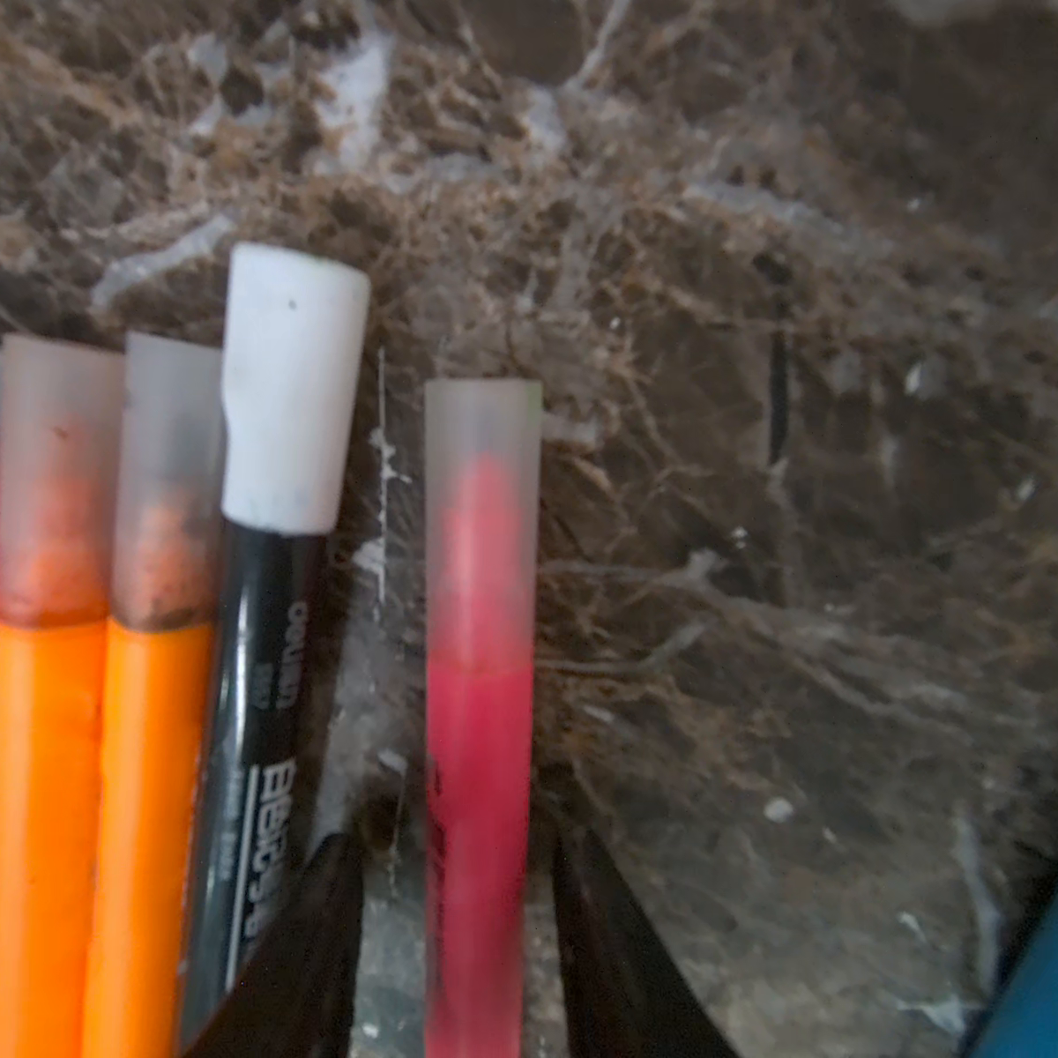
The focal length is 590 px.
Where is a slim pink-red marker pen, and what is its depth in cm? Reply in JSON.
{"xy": [478, 733], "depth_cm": 7.8}
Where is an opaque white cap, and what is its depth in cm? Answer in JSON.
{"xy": [296, 395], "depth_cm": 7.2}
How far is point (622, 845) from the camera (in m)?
0.096
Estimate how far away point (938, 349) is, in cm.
8.0
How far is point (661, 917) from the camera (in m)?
0.098
